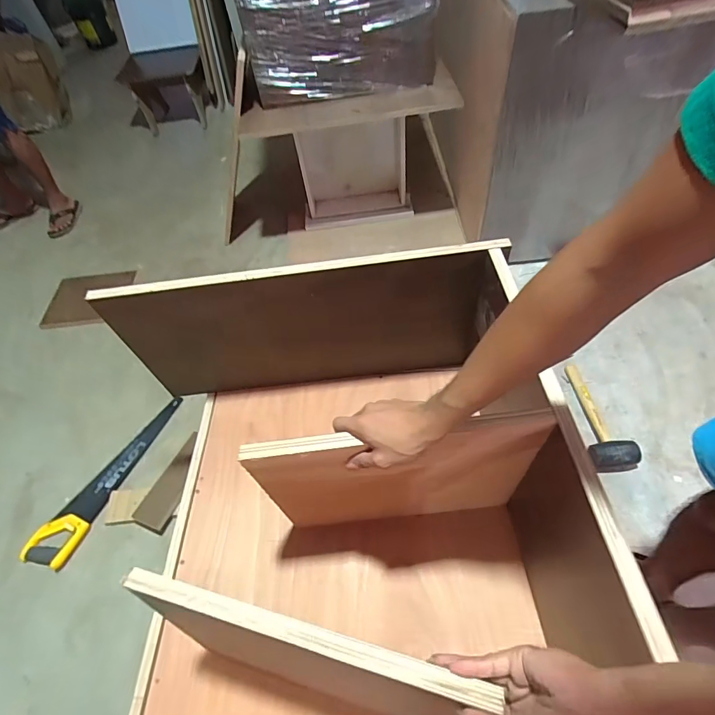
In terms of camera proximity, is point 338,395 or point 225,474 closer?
point 225,474

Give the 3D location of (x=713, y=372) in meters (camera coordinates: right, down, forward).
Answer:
(1.186, 0.050, 1.379)

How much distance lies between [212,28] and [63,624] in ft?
8.760

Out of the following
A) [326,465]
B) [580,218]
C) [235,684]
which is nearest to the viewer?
[326,465]

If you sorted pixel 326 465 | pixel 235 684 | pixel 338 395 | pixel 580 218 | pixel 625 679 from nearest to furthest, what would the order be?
1. pixel 625 679
2. pixel 326 465
3. pixel 235 684
4. pixel 338 395
5. pixel 580 218

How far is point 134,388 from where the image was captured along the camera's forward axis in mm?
1465

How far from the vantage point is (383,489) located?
0.661 m

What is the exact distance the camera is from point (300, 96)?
144.5cm

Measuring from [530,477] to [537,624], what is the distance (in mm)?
242

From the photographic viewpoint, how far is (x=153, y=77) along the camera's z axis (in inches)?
87.85

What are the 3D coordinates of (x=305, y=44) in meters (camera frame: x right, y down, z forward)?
(-0.164, -0.994, 1.313)

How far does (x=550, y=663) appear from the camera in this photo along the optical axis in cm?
35.0

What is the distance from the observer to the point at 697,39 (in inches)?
42.10

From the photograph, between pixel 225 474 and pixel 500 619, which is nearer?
pixel 500 619

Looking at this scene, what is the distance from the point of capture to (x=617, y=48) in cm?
107.6

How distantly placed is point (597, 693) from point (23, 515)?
1.436 metres

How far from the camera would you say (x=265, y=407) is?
95.4 cm

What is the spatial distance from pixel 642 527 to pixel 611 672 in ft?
2.999

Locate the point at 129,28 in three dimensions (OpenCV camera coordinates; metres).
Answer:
(-1.119, -1.616, 2.036)

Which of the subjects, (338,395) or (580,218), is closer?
(338,395)

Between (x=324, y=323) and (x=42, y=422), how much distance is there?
1250 mm

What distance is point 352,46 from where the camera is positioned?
1375mm

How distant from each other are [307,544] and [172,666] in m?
0.280
